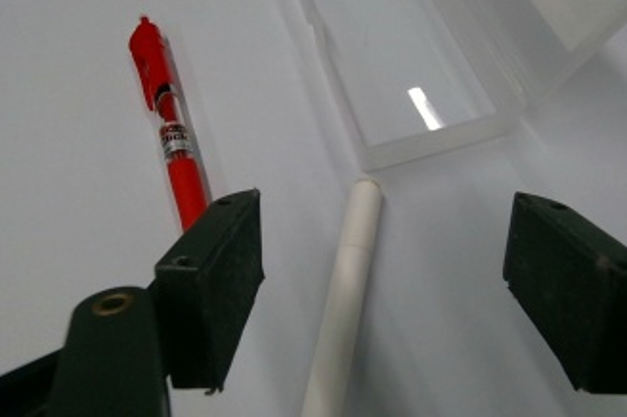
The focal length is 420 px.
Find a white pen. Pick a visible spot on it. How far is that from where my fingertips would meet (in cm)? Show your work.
Where the fingertips would meet: at (376, 211), depth: about 11.2 cm
White pen: at (345, 293), depth: about 14.8 cm
Ahead = object depth - fingertip depth = 14.8 - 11.2 = 3.6 cm
Right of the fingertips: about -0.8 cm
Down from the fingertips: about 3.1 cm
Straight-line distance = sqrt(ahead^2 + right^2 + down^2) = sqrt(3.6^2 + (-0.8)^2 + 3.1^2) = 4.8 cm
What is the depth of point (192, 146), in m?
0.177
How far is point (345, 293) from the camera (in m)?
0.148
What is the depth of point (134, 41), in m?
0.202
